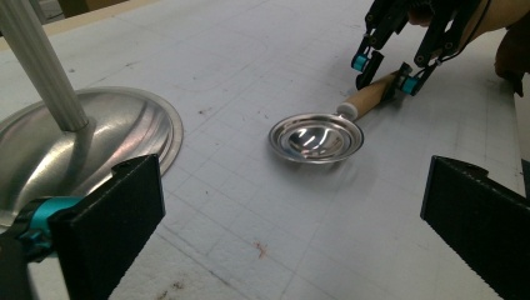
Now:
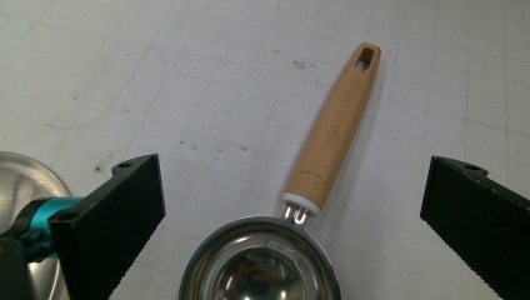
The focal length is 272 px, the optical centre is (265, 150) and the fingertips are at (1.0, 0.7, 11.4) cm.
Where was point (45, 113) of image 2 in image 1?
[174, 80]
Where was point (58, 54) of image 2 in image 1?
[189, 57]
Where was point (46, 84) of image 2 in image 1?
[179, 68]
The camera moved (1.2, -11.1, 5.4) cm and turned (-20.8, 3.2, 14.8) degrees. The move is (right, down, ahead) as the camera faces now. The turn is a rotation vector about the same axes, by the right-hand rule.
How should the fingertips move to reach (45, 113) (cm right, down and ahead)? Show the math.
In image 1: (174, 80)
Lens distortion: small
Without the rotation = (174, 80) rotated by (20.8, -3.2, -14.8) degrees = (108, -9)
Disparity in y = -9 - 113 = -122 px
Pixels from centre = -9 - 150 = -159 px
Depth = (focal length * move down - pixels from centre * move ahead) / disparity = (272 * (-11.1) - (-159) * 5.4) / (-122) = (-3019.2 - (-858.6)) / (-122) = -2160.6 / (-122) = 17.7 cm
Right of the camera ≈ -14.5 cm
Down from the camera ≈ -2.4 cm
From the fingertips = (right, down, depth) - fingertips = (-14.5, -2.4, 17.7) - (1.0, 0.7, 11.4) = (-15.5, -3.1, 6.3) cm
Would closing now pinch that exact spot? no
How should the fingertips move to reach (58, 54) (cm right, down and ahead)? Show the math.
In image 1: (189, 57)
Lens distortion: small
Without the rotation = (189, 57) rotated by (20.8, -3.2, -14.8) degrees = (113, -45)
Disparity in y = -45 - 54 = -99 px
Pixels from centre = -45 - 150 = -195 px
Depth = (focal length * move down - pixels from centre * move ahead) / disparity = (272 * (-11.1) - (-195) * 5.4) / (-99) = (-3019.2 - (-1053)) / (-99) = -1966.2 / (-99) = 19.9 cm
Right of the camera ≈ -15.3 cm
Down from the camera ≈ -7.1 cm
From the fingertips = (right, down, depth) - fingertips = (-15.3, -7.1, 19.9) - (1.0, 0.7, 11.4) = (-16.3, -7.8, 8.5) cm
Would closing now pinch that exact spot? no
